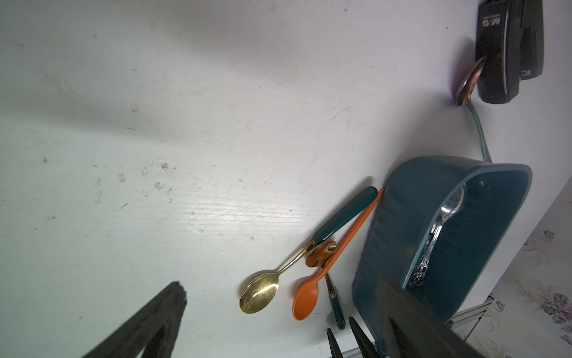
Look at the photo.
If crop_x is updated from the orange spoon at column 307, row 296's center x to the black stapler at column 511, row 23's center x, does the crop move toward the left or right?
Right

If a pointer landed on the black stapler at column 511, row 23 when it was meant for the orange spoon at column 307, row 296, which direction would correct it, right or left?
Left

Suppose you tipped the photo onto its side so its top edge faced right. Which of the orange spoon at column 307, row 296 or the black stapler at column 511, row 23 would sit nearer the right edge?
The black stapler

To drag a selection box from the center of the orange spoon at column 307, row 296 to the center of the black stapler at column 511, row 23 in top-origin pixel coordinates, would the y displacement be positive or negative?
Negative

